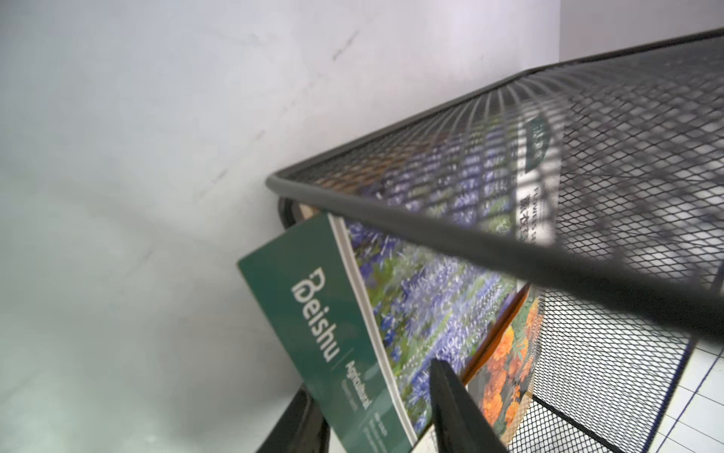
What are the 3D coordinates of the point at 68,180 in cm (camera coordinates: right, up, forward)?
(-5.7, 0.8, 4.8)

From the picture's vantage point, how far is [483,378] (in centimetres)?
15.6

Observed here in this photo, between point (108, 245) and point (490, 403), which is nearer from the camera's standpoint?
point (108, 245)

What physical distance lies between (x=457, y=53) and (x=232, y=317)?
12.8cm

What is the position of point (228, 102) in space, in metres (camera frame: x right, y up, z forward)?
(-0.034, 0.028, 0.062)

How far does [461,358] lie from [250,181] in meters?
0.13

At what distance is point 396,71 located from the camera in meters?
0.09

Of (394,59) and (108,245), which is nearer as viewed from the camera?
(108,245)

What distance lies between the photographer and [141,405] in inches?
2.50

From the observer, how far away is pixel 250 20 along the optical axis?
61 millimetres

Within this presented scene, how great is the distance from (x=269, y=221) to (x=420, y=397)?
9.1 cm

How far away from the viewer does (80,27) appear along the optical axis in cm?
4.5

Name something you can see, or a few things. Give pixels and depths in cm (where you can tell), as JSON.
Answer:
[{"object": "shelf", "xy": [587, 157]}, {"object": "marigold bag", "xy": [505, 364], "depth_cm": 18.0}, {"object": "lavender bag", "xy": [411, 282]}]

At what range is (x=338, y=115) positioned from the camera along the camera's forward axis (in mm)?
81

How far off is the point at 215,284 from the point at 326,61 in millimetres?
67

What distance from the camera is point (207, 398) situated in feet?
0.24

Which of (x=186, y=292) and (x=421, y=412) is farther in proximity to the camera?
(x=421, y=412)

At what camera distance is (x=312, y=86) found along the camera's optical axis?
0.07 m
